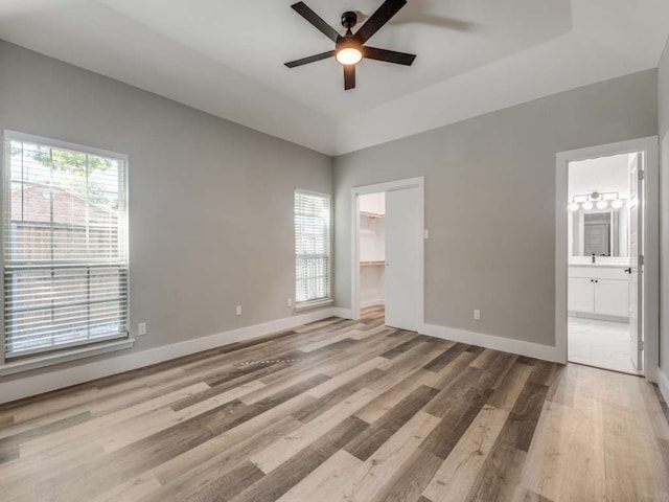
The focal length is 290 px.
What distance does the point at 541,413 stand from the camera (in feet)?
7.10

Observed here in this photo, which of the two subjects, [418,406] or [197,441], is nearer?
[197,441]

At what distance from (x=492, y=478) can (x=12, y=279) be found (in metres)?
3.65

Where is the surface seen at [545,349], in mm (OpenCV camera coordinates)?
(2271, 1065, 3174)

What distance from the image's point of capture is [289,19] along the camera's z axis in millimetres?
2402

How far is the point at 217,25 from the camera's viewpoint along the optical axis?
2463 mm

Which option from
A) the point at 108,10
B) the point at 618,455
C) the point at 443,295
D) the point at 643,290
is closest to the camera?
the point at 618,455

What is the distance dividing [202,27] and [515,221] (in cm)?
366

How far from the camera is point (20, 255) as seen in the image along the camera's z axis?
2.40 m

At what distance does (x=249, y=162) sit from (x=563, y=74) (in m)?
3.64

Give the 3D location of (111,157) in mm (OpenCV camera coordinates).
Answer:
(-2155, -903, 2842)

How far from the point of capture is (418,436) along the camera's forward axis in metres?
1.90

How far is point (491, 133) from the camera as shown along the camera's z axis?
3539 millimetres

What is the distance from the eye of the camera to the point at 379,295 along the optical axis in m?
6.55

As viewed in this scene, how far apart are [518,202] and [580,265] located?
2.77 metres

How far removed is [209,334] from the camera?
3.57m

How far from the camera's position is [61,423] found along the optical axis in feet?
6.78

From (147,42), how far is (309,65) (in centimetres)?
145

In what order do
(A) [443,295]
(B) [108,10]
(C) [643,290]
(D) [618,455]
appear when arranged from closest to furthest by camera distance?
(D) [618,455] → (B) [108,10] → (C) [643,290] → (A) [443,295]

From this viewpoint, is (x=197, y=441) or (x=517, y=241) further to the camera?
(x=517, y=241)

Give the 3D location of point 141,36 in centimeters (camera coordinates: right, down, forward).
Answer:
(-164, -182, 250)

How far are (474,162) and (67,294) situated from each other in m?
4.51

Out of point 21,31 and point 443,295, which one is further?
point 443,295
